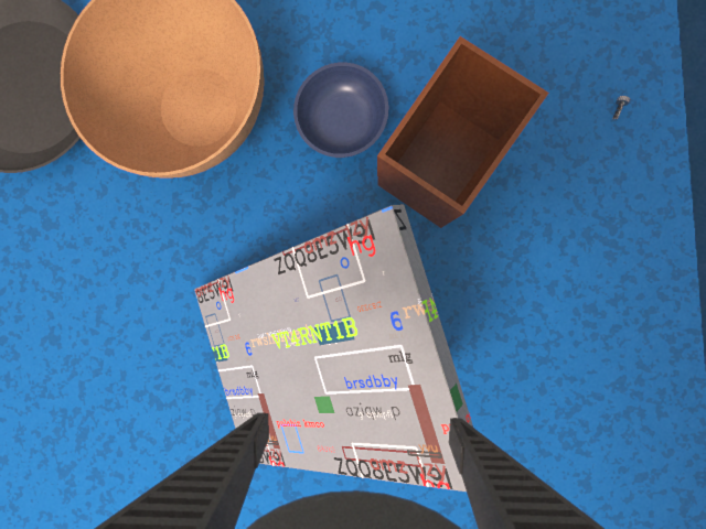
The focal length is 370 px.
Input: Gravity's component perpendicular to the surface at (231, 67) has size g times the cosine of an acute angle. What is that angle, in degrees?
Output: About 40 deg.
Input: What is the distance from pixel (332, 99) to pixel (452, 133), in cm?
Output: About 11.1 centimeters.
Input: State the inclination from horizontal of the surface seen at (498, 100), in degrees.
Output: About 90 deg.
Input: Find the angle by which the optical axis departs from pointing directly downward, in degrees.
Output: About 4 deg.
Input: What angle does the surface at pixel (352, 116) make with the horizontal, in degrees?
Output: About 0 deg.
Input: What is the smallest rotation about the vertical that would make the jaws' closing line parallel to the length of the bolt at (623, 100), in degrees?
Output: About 67 deg.
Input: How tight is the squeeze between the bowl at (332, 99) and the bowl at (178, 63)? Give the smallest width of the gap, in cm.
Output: About 2.7 centimeters.
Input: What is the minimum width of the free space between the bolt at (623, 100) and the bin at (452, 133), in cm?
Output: About 9.0 centimeters.
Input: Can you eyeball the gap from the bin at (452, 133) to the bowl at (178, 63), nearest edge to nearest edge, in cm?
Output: About 10.2 centimeters.
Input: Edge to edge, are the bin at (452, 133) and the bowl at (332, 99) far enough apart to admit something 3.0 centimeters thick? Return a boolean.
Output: False
